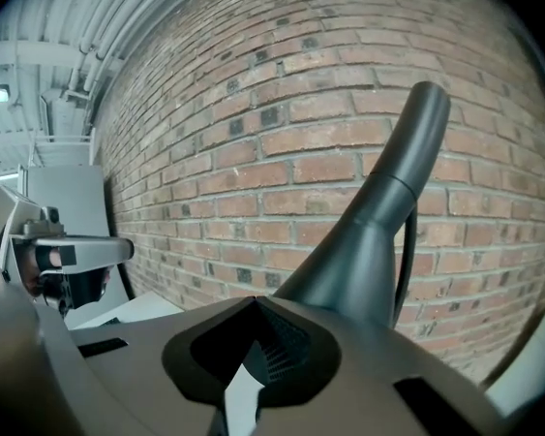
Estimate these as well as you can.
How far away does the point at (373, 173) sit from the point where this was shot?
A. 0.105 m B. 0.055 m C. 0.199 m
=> A.
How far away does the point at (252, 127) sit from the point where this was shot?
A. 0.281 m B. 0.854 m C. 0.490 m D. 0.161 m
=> A.
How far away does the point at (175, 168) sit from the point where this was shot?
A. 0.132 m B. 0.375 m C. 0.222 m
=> B.
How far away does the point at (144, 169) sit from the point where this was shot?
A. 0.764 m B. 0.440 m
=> B.
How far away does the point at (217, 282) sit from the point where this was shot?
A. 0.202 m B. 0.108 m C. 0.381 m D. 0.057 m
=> C.
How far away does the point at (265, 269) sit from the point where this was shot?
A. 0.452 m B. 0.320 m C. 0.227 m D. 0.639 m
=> B.
